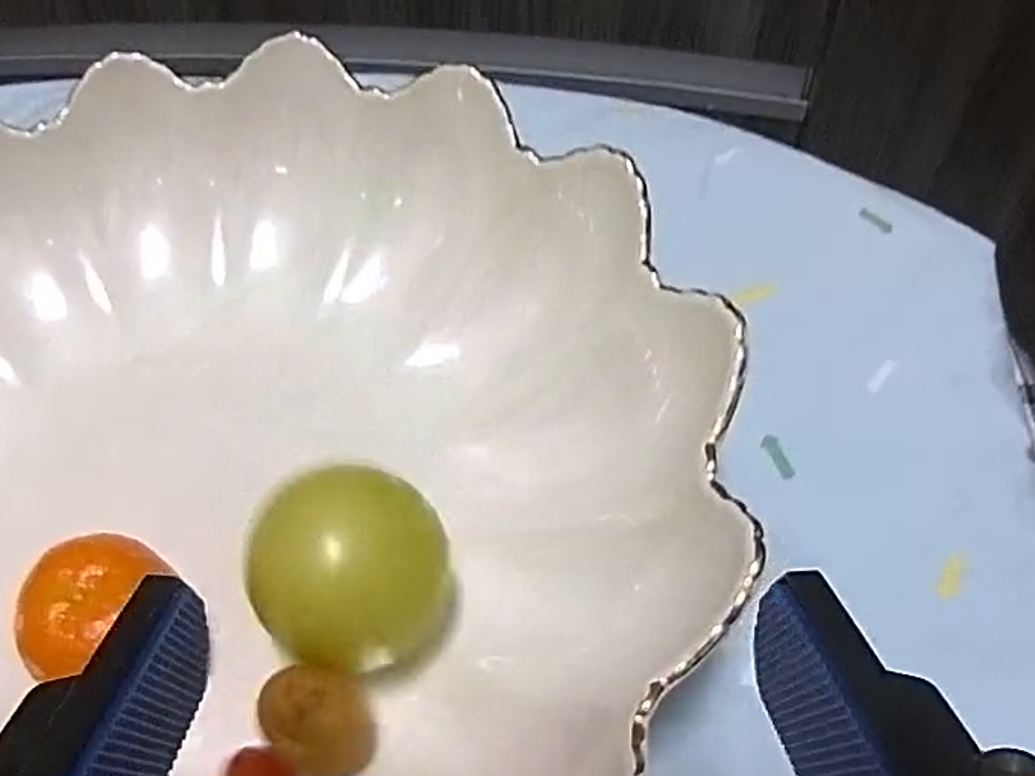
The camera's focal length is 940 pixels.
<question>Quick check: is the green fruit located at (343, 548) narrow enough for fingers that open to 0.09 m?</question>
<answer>Yep.</answer>
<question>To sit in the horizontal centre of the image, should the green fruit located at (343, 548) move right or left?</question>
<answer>right</answer>
